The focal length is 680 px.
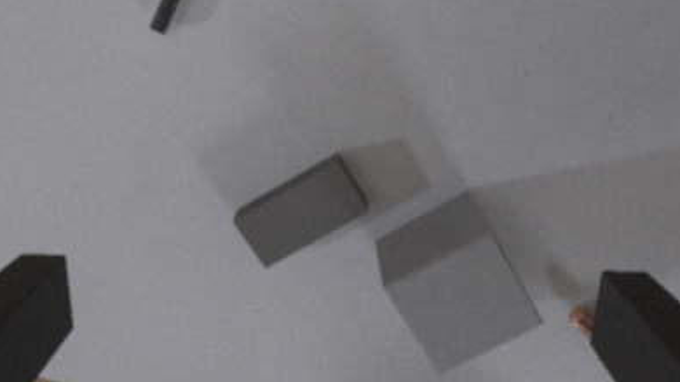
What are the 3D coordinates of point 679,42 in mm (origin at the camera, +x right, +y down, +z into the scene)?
(113, -49, 230)

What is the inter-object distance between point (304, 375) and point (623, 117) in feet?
0.501

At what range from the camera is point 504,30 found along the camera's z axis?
0.745 feet

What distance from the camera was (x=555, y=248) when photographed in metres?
0.254

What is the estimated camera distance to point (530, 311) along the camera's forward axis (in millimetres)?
219

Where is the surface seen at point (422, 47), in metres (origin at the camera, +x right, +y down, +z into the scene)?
(0.028, -0.048, 0.228)

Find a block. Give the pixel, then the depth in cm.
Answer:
(454, 283), 21.5 cm

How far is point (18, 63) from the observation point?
8.94 inches

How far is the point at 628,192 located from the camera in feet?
0.812

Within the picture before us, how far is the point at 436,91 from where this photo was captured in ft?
0.766

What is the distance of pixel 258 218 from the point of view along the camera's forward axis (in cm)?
23.6

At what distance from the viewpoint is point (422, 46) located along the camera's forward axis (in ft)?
0.749
